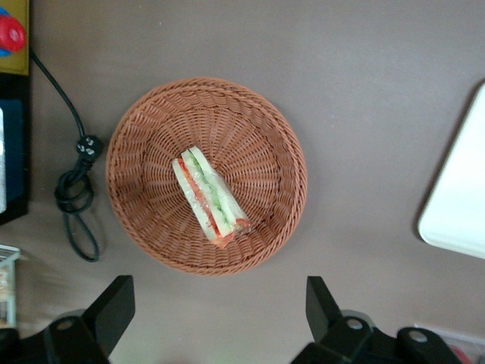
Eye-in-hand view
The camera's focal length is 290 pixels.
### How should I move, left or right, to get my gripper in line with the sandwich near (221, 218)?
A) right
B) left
B

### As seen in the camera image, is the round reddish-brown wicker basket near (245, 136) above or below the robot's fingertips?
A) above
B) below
A

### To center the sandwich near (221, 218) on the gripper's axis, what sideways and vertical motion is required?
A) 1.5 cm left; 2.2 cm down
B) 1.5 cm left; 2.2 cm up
A

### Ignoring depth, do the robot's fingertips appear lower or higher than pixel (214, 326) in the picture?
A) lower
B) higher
B

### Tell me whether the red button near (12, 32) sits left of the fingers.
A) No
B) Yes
B

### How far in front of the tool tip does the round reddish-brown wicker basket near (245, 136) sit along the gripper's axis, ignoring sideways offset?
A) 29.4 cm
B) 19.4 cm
A

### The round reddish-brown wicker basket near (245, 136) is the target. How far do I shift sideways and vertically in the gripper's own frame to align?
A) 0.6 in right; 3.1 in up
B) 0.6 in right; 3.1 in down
A

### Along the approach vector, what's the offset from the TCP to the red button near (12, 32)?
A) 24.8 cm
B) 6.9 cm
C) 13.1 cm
A

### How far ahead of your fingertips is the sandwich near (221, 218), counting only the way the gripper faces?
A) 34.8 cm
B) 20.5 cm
B

